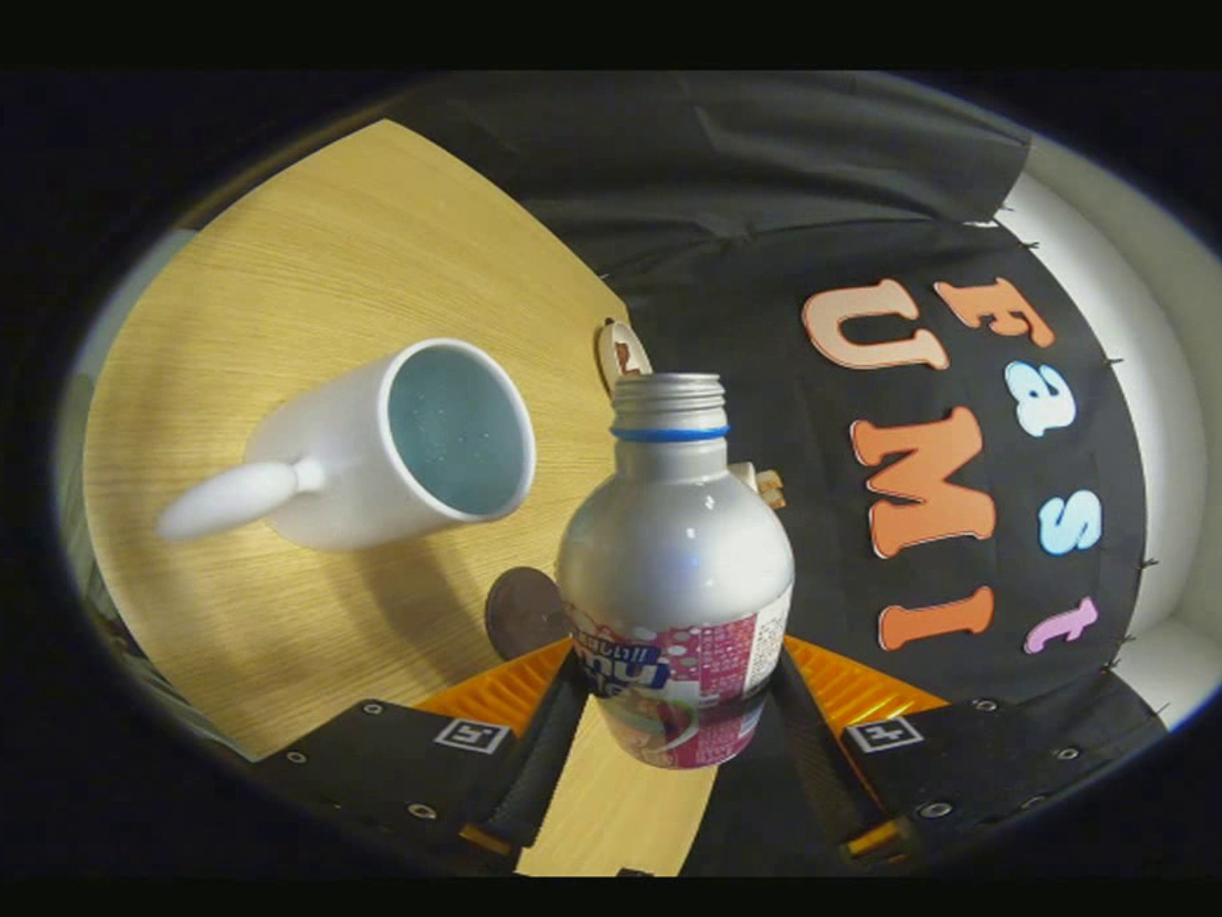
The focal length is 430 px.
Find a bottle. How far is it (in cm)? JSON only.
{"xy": [677, 548], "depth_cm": 9.7}
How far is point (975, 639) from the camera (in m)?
0.636
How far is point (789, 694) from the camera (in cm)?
11.0
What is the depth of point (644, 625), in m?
0.097
